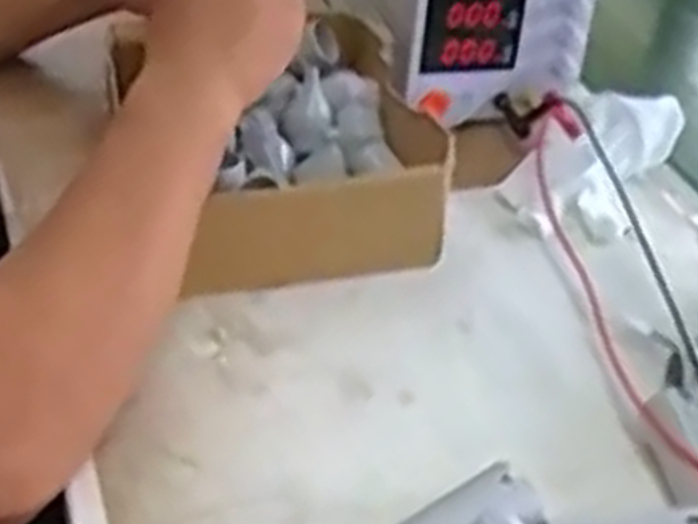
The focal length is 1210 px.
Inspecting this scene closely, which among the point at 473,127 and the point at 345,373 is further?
the point at 473,127

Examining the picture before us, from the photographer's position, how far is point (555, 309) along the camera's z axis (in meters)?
0.691

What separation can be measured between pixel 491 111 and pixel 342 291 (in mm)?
226

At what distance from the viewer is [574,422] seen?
620 mm

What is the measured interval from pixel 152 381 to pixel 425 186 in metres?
0.192

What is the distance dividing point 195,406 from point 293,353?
7.1 centimetres

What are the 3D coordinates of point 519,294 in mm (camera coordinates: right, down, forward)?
(98, 19, 700)

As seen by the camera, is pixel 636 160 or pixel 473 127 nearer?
pixel 636 160

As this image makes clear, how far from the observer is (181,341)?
65.6 centimetres

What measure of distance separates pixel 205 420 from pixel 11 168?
0.313 meters

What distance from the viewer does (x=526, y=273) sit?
0.718 meters

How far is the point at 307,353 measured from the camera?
2.199ft

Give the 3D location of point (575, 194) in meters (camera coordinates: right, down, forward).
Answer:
(0.145, -0.043, 0.784)

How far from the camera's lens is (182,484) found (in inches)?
22.82

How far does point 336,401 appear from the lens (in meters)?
0.639

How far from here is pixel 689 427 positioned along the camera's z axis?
0.592 metres

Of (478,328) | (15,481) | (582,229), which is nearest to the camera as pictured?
(15,481)

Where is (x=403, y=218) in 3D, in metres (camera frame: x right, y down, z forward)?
(0.031, -0.026, 0.708)

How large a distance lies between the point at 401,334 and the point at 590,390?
0.108 m

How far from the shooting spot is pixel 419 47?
2.692 feet

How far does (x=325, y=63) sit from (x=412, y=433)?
12.31 inches

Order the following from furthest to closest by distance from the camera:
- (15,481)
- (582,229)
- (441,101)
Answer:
(441,101)
(582,229)
(15,481)

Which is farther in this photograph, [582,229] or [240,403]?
[582,229]
